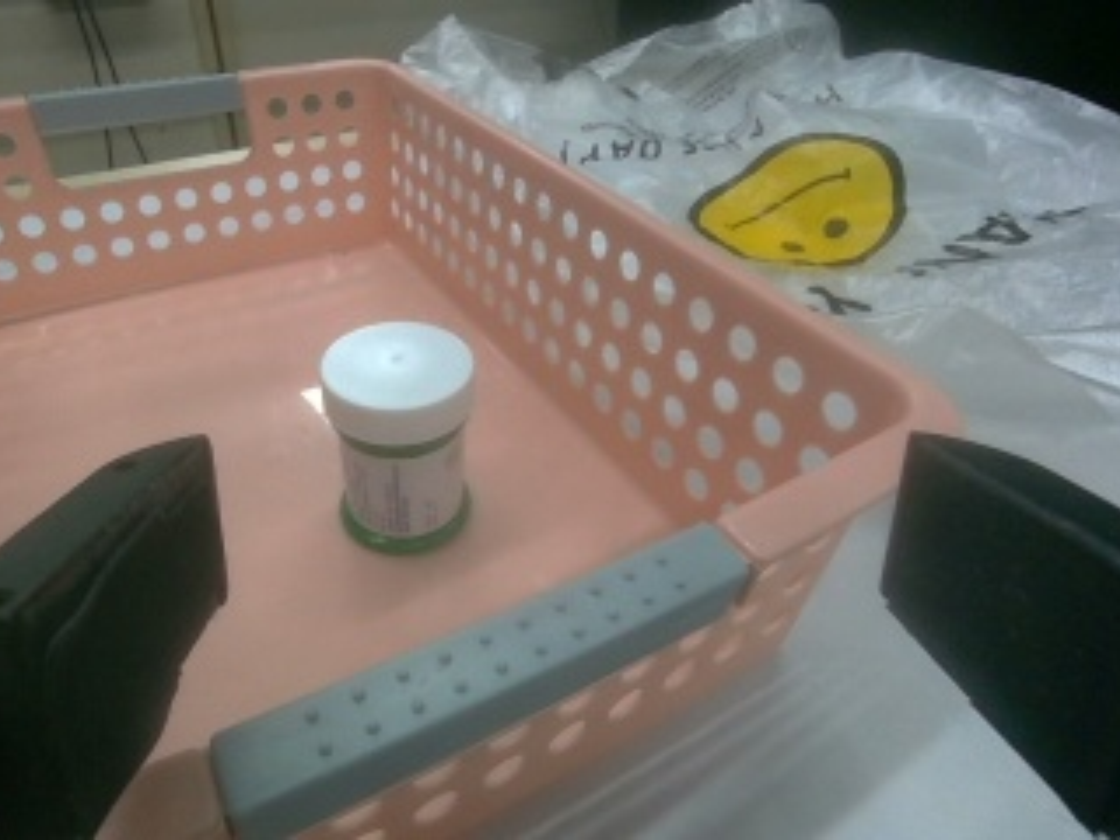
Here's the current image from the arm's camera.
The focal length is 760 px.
If you tore the picture into two strips with a vertical tear separating the yellow smiley from the grey handle strip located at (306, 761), which strip would the grey handle strip be on, the left or right strip?
Answer:
left
Should the camera pan right to bring the grey handle strip to the centre of the shot?
Answer:
no
If you push the yellow smiley toward the centre of the photo, on which side of it are you, left or right?
Answer:
right
To slip past the plastic bag located at (908, 183) without contact, should the gripper travel along the right or left part of the frame?
Answer:
left
Does the yellow smiley miss out on being the more distant of it and the grey handle strip from the lens?
Answer:
no
Would a student be correct in claiming the camera is closer to the grey handle strip than to the yellow smiley?
Answer:
yes
